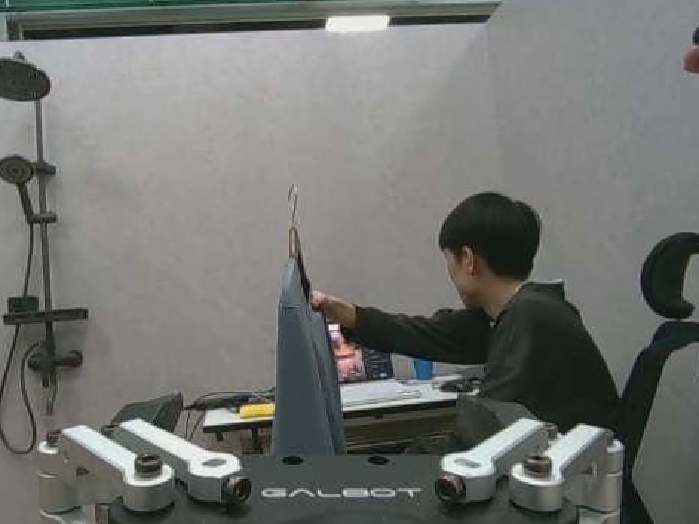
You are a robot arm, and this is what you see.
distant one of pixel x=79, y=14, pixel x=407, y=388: Pixel x=79, y=14.
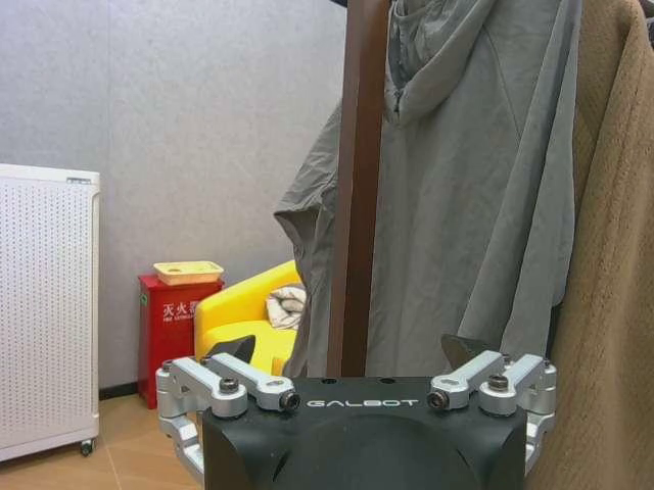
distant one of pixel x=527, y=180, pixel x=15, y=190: Pixel x=15, y=190.
